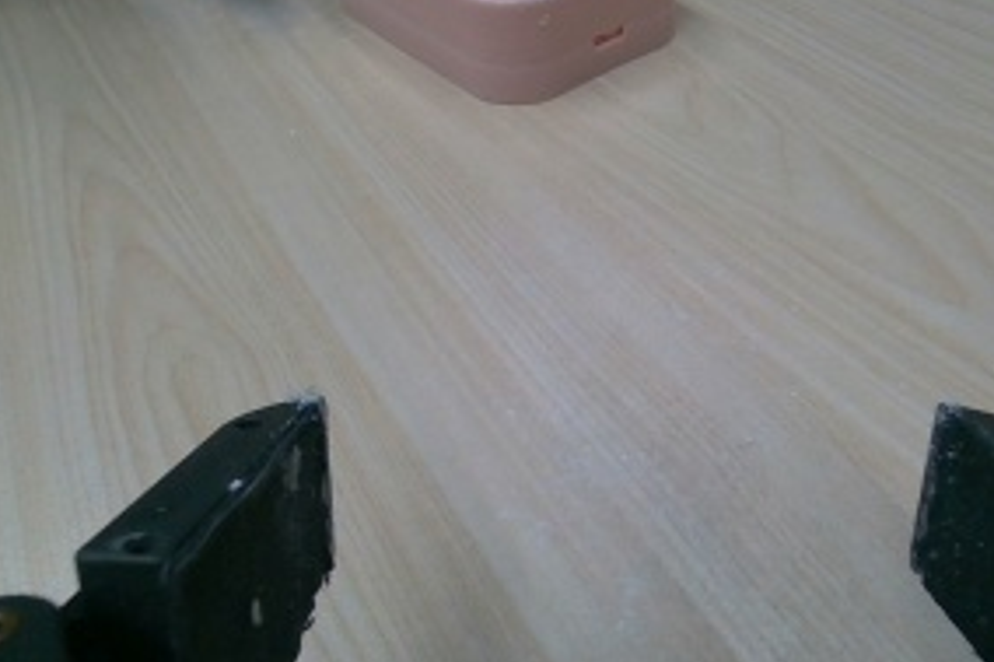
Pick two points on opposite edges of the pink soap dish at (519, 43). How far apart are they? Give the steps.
True size ≈ 10.5 cm
Edge pixels: (379, 33), (670, 33)
Size in pixels = 670 − 379 = 291 px
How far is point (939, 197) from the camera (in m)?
0.211
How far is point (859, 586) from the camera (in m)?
0.141
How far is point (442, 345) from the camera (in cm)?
18.4
